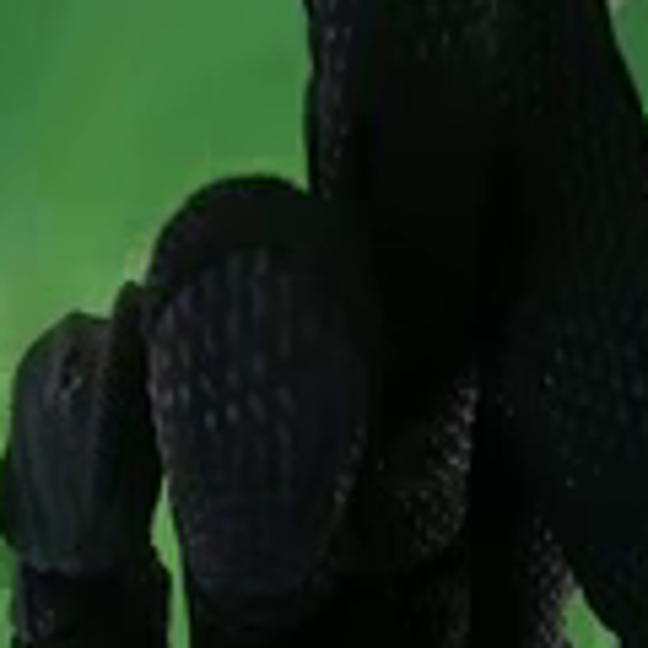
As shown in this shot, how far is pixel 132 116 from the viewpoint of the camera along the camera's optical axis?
1199 millimetres

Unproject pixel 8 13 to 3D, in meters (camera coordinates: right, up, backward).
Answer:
(-0.597, 0.329, -1.138)

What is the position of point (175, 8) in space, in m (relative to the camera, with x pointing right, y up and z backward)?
(-0.293, 0.348, -1.202)

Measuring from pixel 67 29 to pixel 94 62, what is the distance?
0.191 ft

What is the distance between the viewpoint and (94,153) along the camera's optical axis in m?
1.187

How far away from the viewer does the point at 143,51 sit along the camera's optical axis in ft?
3.923

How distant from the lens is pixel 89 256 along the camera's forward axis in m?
1.199

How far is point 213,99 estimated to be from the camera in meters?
1.228

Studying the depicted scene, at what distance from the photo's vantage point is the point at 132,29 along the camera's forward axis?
118.8cm

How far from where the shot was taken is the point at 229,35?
1.224 metres

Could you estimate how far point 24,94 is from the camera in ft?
3.786

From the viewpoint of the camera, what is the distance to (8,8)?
113.7 centimetres

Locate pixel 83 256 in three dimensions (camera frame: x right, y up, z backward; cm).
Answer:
(-47.8, 7.5, -119.6)
